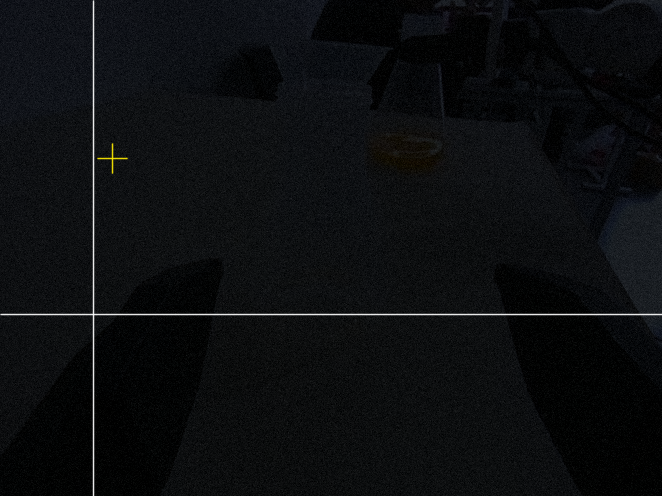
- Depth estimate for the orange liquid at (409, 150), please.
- That's 44 centimetres.
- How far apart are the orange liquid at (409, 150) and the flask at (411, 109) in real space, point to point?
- Close to 4 centimetres.
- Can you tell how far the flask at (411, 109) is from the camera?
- It's roughly 41 centimetres from the lens.
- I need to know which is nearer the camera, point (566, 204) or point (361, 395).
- Point (361, 395) is the nearer one.
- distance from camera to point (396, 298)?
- Estimated at 25 centimetres.
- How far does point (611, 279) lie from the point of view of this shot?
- 29 centimetres.
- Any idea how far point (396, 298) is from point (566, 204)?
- They're about 25 centimetres apart.
